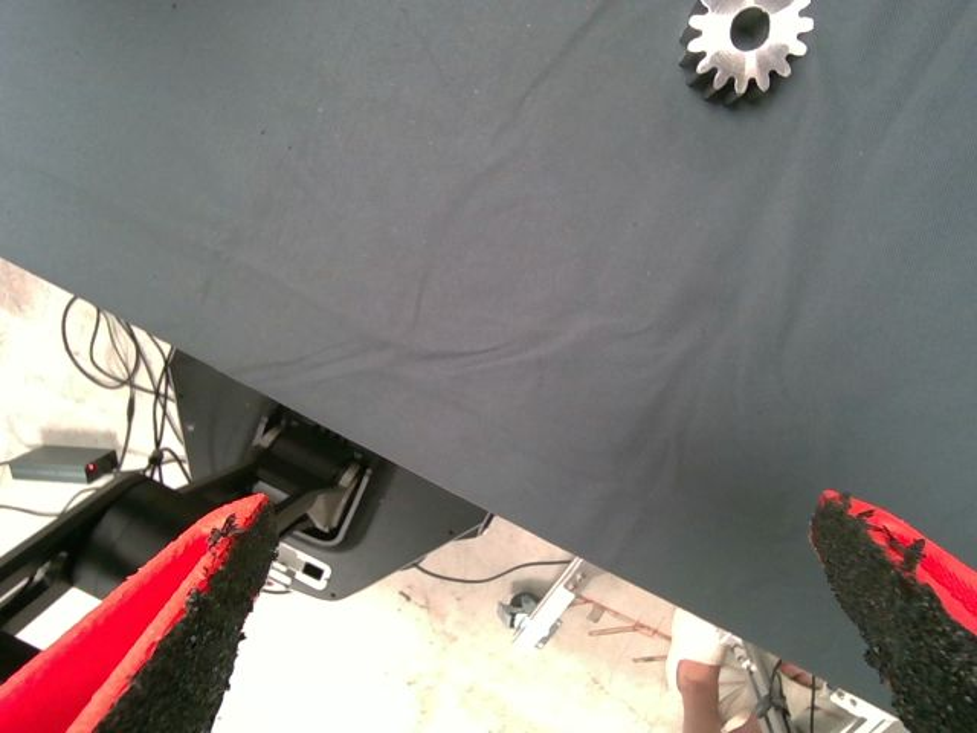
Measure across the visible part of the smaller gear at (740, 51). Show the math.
Real size ≈ 5.1 cm
Opposite edges: (686, 51), (806, 51)
Size in pixels = 806 - 686 = 120 px
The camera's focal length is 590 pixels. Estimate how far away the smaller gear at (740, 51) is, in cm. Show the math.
Depth = focal length * real size / size in pixels = 590 * 5.1 / 120 = 25.1 cm
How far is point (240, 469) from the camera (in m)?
0.81
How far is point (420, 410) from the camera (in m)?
0.34
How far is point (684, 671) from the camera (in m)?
1.23
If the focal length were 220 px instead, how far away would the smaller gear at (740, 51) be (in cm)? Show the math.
Depth = focal length * real size / size in pixels = 220 * 5.1 / 120 = 9.3 cm
